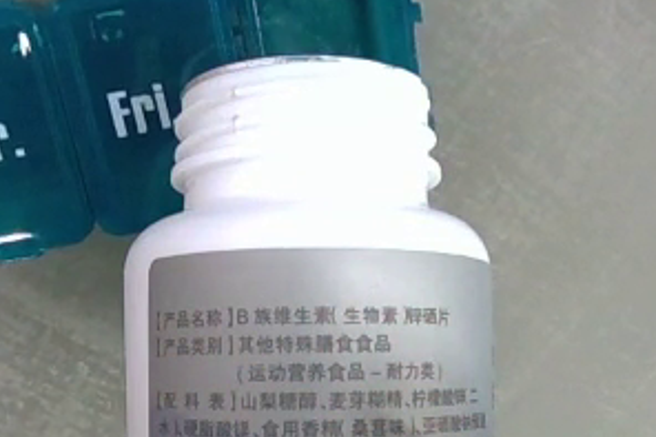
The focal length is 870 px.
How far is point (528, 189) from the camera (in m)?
0.176
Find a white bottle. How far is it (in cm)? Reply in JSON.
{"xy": [309, 327], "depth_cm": 9.8}
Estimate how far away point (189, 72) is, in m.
0.136
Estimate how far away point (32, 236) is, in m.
0.144
